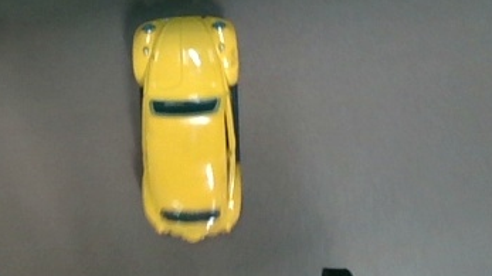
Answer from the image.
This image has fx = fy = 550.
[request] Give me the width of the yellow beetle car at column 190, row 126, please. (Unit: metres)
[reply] approx. 0.043 m
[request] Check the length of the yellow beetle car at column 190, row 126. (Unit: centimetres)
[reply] approx. 10.2 cm
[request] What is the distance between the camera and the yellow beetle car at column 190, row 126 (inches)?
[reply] approx. 9.3 in
